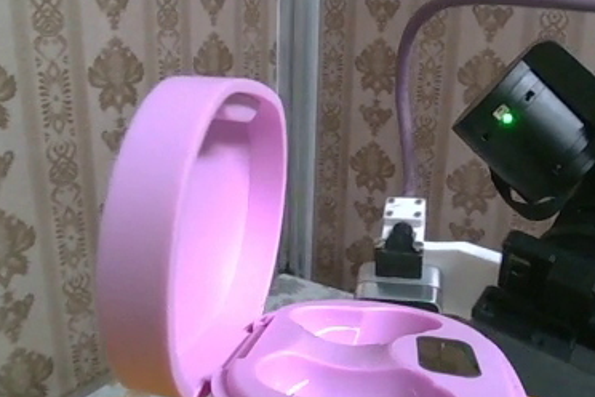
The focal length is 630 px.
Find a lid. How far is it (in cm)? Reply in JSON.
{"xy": [187, 160], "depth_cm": 6.2}
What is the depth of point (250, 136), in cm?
10.4
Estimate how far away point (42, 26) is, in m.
0.530
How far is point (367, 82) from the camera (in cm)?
81.4
